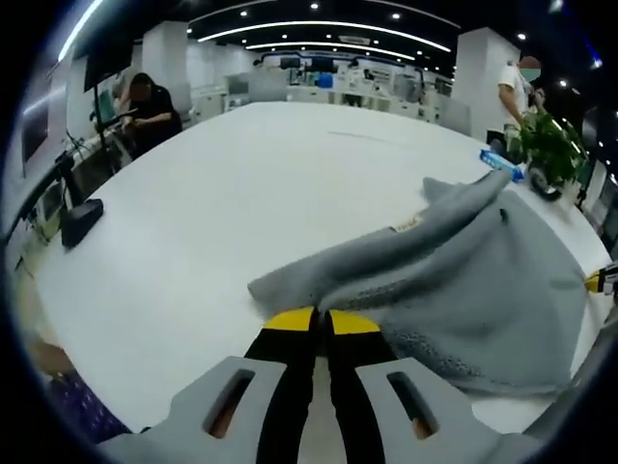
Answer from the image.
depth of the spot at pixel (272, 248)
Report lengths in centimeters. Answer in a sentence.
The distance between the lens and the spot at pixel (272, 248) is 16.5 cm.
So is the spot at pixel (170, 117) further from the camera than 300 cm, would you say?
no
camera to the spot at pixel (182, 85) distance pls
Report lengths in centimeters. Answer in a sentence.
The spot at pixel (182, 85) sits 138.6 cm from the camera.
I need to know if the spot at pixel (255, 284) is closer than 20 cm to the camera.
yes
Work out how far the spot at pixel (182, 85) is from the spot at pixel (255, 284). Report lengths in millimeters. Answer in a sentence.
The vector from the spot at pixel (182, 85) to the spot at pixel (255, 284) has a length of 2340 mm.
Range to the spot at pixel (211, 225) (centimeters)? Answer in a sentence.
The range from the camera to the spot at pixel (211, 225) is 18.2 cm.
